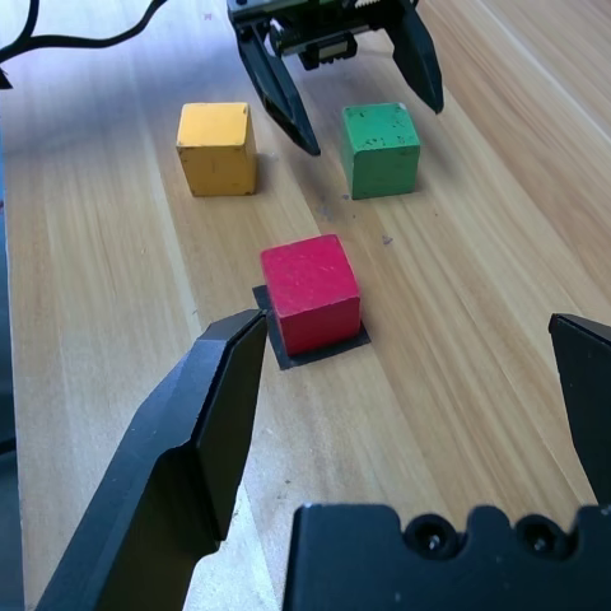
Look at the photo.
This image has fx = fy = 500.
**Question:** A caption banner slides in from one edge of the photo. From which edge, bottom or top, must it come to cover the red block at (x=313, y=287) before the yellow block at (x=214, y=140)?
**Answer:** bottom

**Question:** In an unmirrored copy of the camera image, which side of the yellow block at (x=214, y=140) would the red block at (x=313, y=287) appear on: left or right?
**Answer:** right

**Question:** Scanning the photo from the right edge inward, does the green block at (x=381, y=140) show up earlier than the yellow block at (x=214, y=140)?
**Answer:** yes

